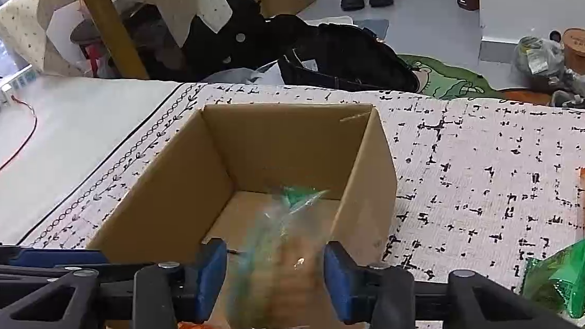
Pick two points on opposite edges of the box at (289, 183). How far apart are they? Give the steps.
True span ≈ 18.7 cm
Opposite edges: (136, 183), (396, 184)
Apparent span = √((396 - 136)² + (184 - 183)²) = 260 px
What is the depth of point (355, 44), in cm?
109.0
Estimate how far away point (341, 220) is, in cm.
19.2
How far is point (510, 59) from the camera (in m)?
1.10
